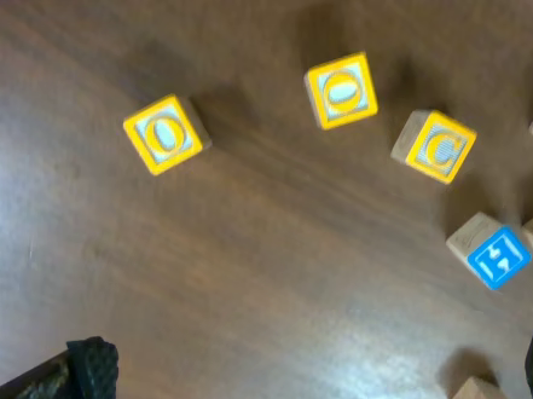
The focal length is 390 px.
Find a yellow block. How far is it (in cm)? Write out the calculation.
Position in the image: (340, 86)
Edges: (310, 101), (372, 82)
Size in pixels = sqrt((372 - 310)**2 + (101 - 82)**2) = 65 px
Real size ~ 3.3 cm
Distance from the camera = focal length * real size / size in pixels = 390 * 3.3 / 65 = 19.8 cm
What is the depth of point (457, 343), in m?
0.282
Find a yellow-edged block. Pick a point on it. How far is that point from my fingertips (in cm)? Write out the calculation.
Where the fingertips would meet: pixel (305, 357), depth ~ 9.5 cm
Yellow-edged block: pixel (166, 131), depth ~ 19.8 cm
Ahead = object depth - fingertip depth = 19.8 - 9.5 = 10.3 cm
Right of the fingertips ~ -7.2 cm
Down from the fingertips ~ -7.8 cm
Straight-line distance = sqrt(ahead**2 + right**2 + down**2) = sqrt(10.3**2 + (-7.2)**2 + (-7.8)**2) = 14.8 cm
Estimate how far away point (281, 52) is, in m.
0.220
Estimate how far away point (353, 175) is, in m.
0.243
